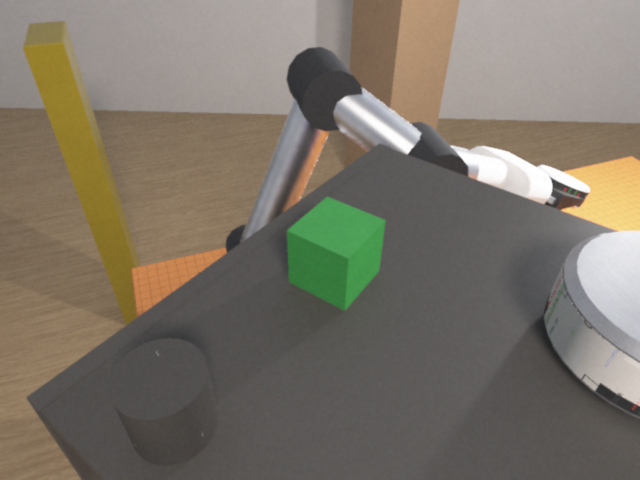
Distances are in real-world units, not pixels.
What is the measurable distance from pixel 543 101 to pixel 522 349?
10.886ft

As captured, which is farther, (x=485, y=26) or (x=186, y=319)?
(x=485, y=26)

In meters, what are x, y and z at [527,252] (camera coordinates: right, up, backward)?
(0.112, -0.007, -0.262)

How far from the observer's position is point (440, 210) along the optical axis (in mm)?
290

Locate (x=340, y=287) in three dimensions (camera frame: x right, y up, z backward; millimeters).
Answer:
(9, -22, -221)

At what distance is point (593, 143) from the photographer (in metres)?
2.96

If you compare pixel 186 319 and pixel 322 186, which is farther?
pixel 322 186

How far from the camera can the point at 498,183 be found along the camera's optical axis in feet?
2.00

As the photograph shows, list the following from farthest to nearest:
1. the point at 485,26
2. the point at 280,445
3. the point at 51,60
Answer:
1. the point at 485,26
2. the point at 51,60
3. the point at 280,445

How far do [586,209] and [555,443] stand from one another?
0.92m

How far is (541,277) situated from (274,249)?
5.46 inches

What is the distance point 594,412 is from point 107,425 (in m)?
0.19

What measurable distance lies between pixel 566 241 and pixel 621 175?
974 millimetres

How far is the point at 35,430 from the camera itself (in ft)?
4.94

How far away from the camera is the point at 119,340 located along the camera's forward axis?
213 mm

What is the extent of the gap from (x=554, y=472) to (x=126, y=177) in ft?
8.90

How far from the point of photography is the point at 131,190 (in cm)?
251.3

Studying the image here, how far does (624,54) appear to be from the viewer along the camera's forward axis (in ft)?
9.51

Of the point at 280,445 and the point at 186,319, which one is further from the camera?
the point at 186,319

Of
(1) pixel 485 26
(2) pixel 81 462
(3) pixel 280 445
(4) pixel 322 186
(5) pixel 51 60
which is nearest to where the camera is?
(3) pixel 280 445

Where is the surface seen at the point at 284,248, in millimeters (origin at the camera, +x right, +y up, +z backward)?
(-19, -5, -262)

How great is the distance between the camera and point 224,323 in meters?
0.22

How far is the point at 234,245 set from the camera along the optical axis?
0.66 m
